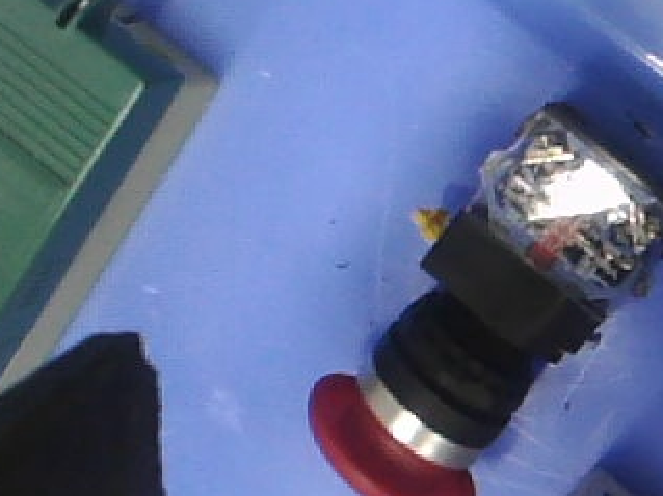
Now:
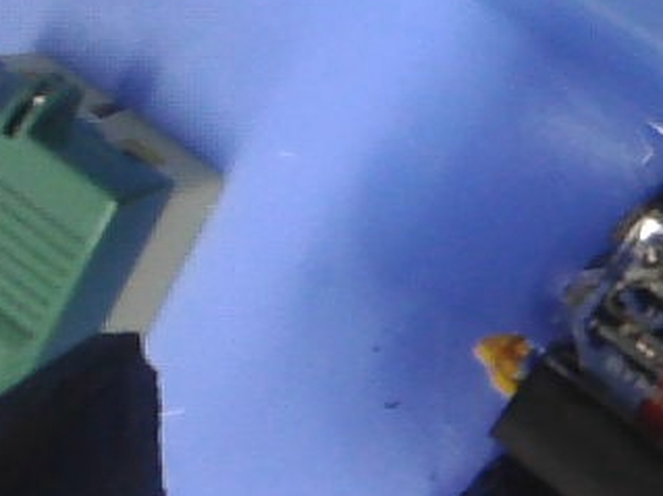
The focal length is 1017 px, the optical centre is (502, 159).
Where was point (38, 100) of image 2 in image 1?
[84, 2]
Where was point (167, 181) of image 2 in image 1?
[180, 75]
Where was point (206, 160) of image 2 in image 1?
[204, 67]
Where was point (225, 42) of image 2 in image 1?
out of view
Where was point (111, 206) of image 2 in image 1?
[140, 86]
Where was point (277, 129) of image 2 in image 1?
[265, 45]
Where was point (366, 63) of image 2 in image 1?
out of view
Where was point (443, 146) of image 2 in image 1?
[397, 66]
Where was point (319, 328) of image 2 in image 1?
[287, 205]
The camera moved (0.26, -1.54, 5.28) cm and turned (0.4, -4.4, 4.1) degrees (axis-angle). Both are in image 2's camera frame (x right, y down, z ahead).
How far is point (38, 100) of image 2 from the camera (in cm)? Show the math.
In image 1: (84, 2)
Lens distortion: small
With the camera's turn undone = (84, 2) rotated by (-0.4, 4.4, -4.1) degrees = (163, 40)
Shift in x = 163 - 38 = 125 px
Pixels from centre = 163 - 502 = -339 px
Depth = (focal length · move right - pixels from centre · move ahead) / shift = (1017 · 0.26 - (-339) · 5.28) / 125 = (264.42 - (-1789.92)) / 125 = 2054.34 / 125 = 16.4 cm
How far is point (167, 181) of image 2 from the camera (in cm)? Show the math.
In image 1: (180, 75)
Lens distortion: small
With the camera's turn undone = (180, 75) rotated by (-0.4, 4.4, -4.1) degrees = (259, 104)
Shift in x = 259 - 167 = 92 px
Pixels from centre = 259 - 502 = -243 px
Depth = (focal length · move right - pixels from centre · move ahead) / shift = (1017 · 0.26 - (-243) · 5.28) / 92 = (264.42 - (-1283.04)) / 92 = 1547.46 / 92 = 16.8 cm
